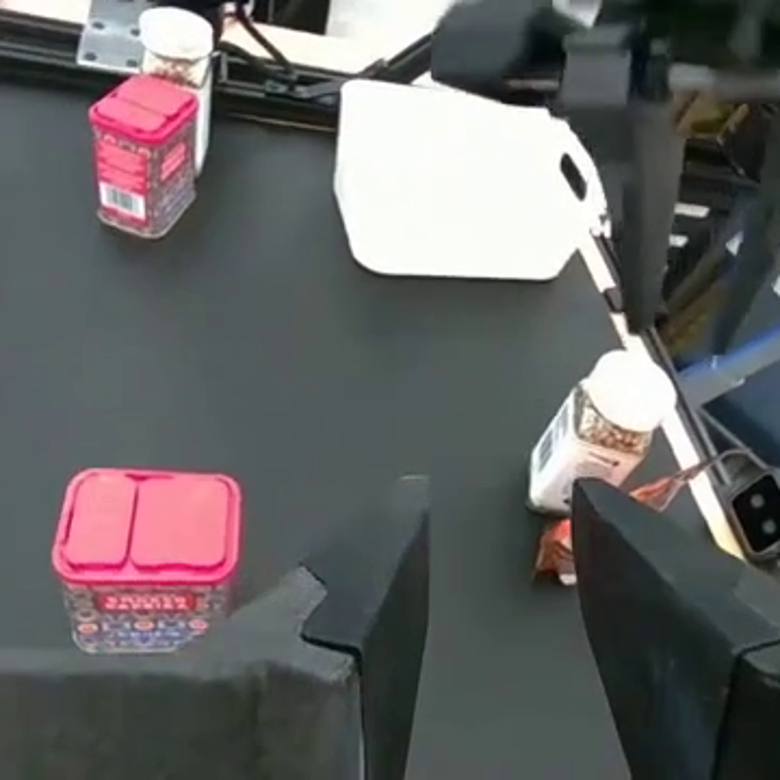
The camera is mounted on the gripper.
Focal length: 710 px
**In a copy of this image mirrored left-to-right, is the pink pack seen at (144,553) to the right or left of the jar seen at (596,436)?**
Right

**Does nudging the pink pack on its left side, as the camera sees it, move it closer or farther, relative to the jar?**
Closer

